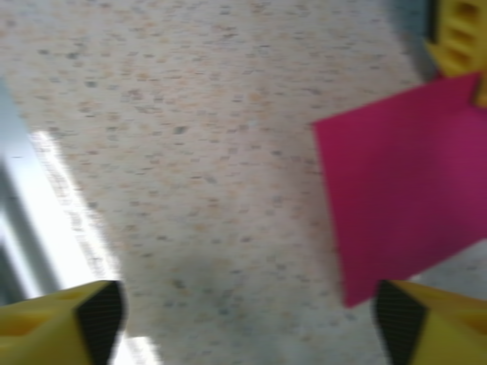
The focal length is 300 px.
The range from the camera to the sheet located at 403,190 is 5.4 inches.
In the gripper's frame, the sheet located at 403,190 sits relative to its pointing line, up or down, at 0.4 inches up.
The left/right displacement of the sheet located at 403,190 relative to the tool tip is 2.8 inches to the right.
